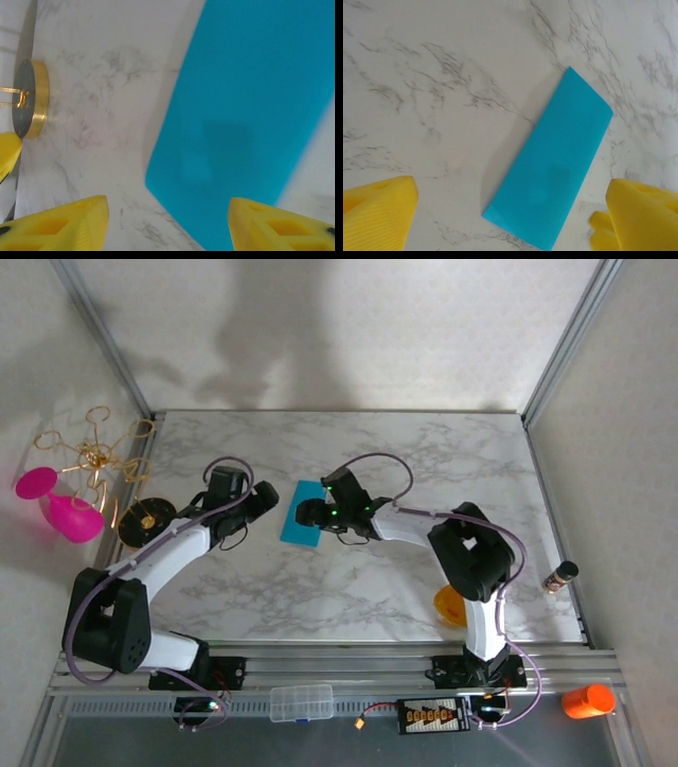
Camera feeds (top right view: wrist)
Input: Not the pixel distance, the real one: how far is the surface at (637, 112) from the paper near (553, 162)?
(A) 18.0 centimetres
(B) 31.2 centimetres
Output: A
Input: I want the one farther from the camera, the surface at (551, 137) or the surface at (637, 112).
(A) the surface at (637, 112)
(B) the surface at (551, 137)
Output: A
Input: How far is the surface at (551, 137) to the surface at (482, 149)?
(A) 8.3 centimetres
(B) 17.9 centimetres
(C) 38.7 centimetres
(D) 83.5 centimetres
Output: A
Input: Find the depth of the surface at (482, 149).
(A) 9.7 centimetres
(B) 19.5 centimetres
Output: B
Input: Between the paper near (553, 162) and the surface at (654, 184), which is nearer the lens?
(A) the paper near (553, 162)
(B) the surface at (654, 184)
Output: A
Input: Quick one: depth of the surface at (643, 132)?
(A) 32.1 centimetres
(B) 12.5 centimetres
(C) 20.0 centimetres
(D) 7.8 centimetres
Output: A
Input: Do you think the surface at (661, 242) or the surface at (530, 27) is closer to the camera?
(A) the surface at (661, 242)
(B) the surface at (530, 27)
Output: A
